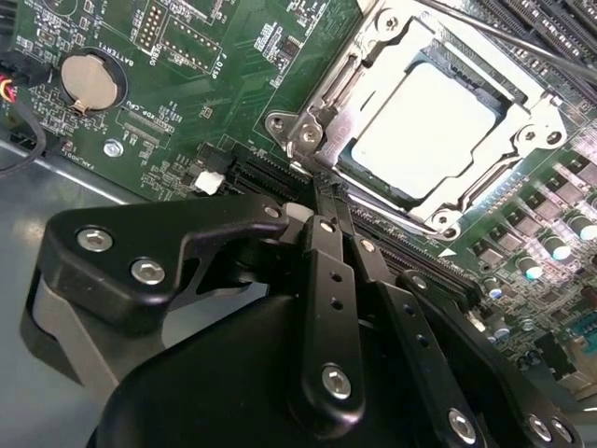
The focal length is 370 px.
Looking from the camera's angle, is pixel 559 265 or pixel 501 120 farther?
pixel 559 265

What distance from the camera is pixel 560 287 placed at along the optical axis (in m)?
0.19

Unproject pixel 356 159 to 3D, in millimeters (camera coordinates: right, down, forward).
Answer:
(23, -25, 144)

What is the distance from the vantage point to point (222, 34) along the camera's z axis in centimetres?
12.8

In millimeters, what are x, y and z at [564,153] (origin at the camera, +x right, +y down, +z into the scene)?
(109, -28, 148)

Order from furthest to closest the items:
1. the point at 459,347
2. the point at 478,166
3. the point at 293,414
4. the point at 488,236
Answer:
the point at 488,236 > the point at 478,166 > the point at 459,347 > the point at 293,414

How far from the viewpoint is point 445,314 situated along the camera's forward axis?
0.11m

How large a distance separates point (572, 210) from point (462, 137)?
0.07 metres

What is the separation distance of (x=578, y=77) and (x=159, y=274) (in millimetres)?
153

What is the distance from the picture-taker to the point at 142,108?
0.473 feet

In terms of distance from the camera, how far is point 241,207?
0.344ft

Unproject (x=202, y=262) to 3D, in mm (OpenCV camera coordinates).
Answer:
(-24, 10, 94)

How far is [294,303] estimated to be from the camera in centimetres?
8.6

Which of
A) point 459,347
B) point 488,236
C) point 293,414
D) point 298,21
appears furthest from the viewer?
point 488,236

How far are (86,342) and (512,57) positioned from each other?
15.1 centimetres

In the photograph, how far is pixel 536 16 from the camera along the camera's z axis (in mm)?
120

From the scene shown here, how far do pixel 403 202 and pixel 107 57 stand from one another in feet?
0.42

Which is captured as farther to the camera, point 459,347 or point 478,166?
point 478,166

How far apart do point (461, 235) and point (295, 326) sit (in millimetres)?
123

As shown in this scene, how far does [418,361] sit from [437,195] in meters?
0.09

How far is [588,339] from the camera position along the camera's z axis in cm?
20.1

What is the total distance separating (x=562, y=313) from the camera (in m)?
0.20
